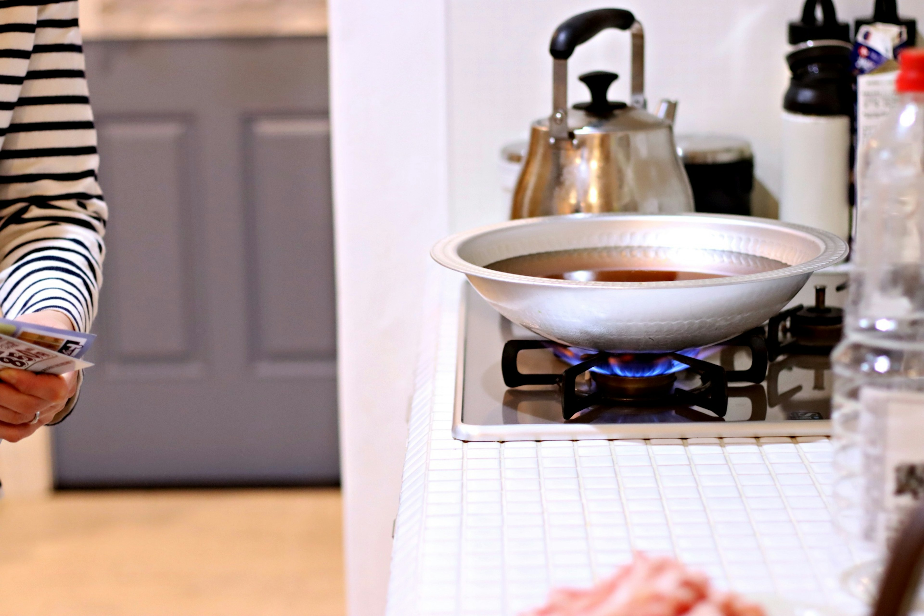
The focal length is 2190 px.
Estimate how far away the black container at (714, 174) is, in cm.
228.0
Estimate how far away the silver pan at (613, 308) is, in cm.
183.7
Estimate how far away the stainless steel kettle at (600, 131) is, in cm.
211.0
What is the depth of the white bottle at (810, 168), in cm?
226.8
